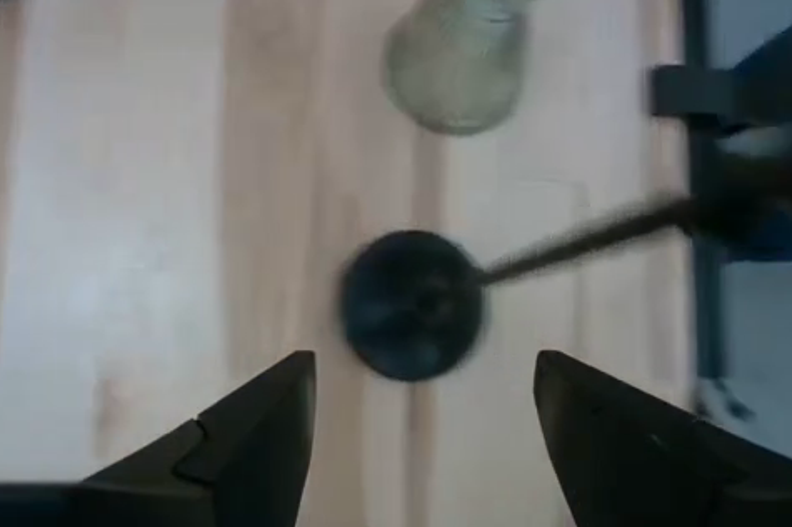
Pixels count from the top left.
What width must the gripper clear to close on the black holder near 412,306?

7.0 centimetres

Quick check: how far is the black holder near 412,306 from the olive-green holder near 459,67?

11.1 centimetres

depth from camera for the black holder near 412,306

25.3 centimetres

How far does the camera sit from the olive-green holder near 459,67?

24.5 centimetres

